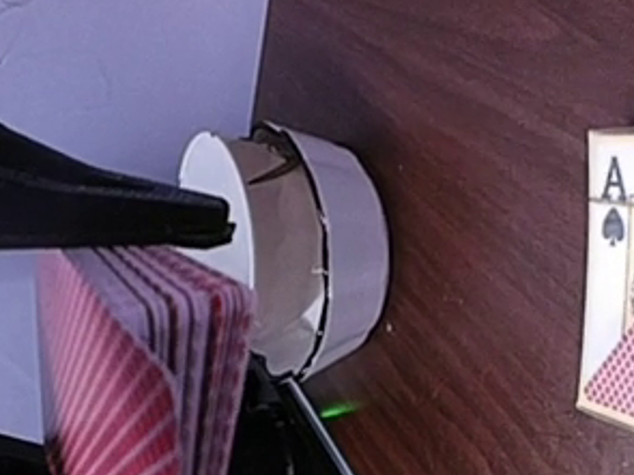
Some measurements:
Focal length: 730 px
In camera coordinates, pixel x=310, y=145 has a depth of 14.5 in.
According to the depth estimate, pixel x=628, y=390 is 8.4 in from the camera.
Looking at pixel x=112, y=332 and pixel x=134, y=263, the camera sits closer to pixel x=112, y=332.
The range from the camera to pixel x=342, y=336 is 14.3 in.
